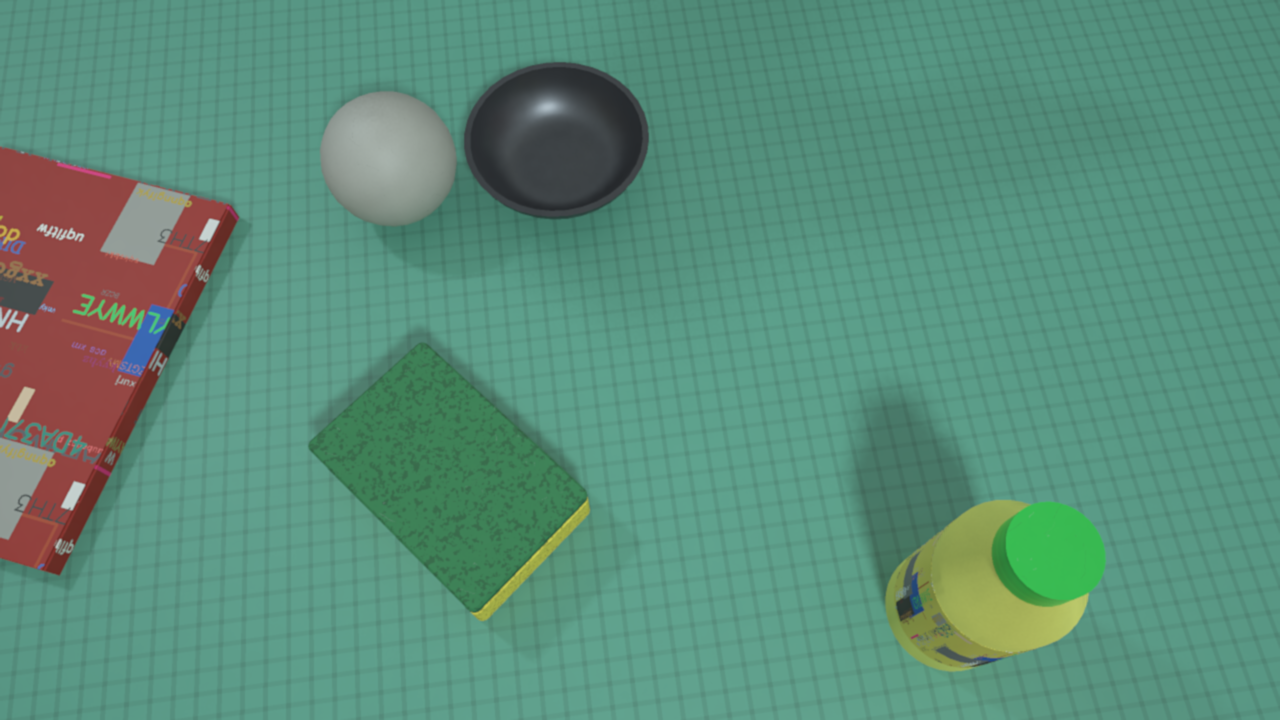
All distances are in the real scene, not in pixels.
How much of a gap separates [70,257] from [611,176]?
0.252 meters

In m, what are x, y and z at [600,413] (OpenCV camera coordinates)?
(-0.017, 0.024, 0.436)

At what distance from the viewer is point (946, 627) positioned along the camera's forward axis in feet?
1.123

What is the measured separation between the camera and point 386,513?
39.0cm

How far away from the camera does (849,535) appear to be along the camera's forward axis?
0.415m

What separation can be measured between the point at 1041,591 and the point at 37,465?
39.2 centimetres

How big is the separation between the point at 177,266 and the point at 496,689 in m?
0.240

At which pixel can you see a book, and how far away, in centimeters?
(85,332), 43.7 centimeters

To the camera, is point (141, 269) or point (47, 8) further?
point (47, 8)

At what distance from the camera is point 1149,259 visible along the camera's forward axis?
0.467m

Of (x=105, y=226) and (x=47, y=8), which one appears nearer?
(x=105, y=226)

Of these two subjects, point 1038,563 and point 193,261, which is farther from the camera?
point 193,261

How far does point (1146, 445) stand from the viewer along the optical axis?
0.431 m

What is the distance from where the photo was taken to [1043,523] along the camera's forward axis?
11.87 inches

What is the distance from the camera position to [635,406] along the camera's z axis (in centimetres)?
43.7

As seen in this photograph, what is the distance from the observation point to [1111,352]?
448mm

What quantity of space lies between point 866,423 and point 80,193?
1.248 ft

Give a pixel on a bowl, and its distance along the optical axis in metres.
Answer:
(556,140), 0.487 metres

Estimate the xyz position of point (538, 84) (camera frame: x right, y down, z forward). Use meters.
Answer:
(-0.050, -0.135, 0.483)
